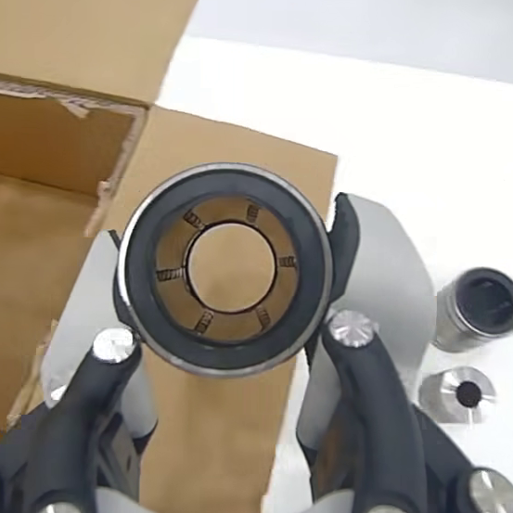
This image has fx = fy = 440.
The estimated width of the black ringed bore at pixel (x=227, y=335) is 4.7 centimeters.
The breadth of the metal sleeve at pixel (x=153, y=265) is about 4.7 centimeters.
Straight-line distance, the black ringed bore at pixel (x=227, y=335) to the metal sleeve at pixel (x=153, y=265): 2.3 centimeters.
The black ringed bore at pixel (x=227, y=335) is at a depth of 10.0 centimeters.
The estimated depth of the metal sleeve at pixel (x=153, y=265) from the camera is 10.2 centimeters.
